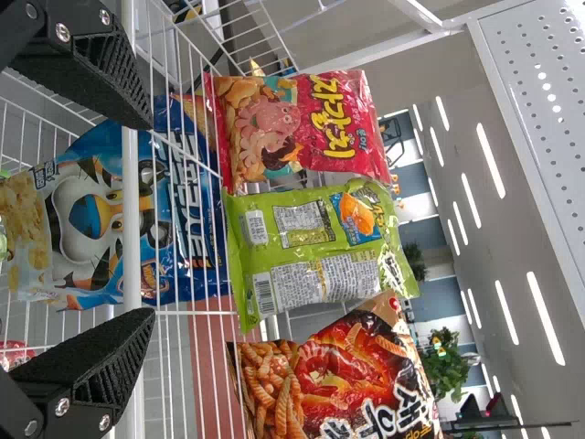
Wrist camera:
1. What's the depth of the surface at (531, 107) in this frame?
43.6 cm
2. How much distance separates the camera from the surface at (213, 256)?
45.9 cm
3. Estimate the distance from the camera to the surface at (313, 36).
188.6 cm
